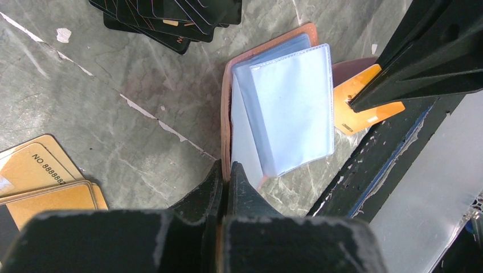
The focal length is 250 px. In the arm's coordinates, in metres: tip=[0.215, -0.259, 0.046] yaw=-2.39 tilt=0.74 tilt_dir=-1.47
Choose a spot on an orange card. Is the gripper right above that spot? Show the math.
Orange card: at (344, 111)
Where the gripper would land: (208, 147)
Gap right in the image ≈ 0.109 m
Gap up in the image ≈ 0.021 m
Image right, in the arm's axes = (cos(yaw), sin(yaw)) = (cos(-2.39), sin(-2.39)) = (-0.731, -0.683)
Image up, in the arm's axes = (-sin(yaw), cos(yaw)) = (0.683, -0.731)
Move = gap right × image right + gap up × image up = 0.109 × (-0.731, -0.683) + 0.021 × (0.683, -0.731) = (-0.065, -0.090) m
Goal = tip + move = (0.215, -0.259) + (-0.065, -0.090) = (0.150, -0.349) m
Distance to move = √((-0.065)² + (-0.090)²) = 0.111 m
Lined up (within 0.02 m)? 0.111 ≥ 0.02, so no
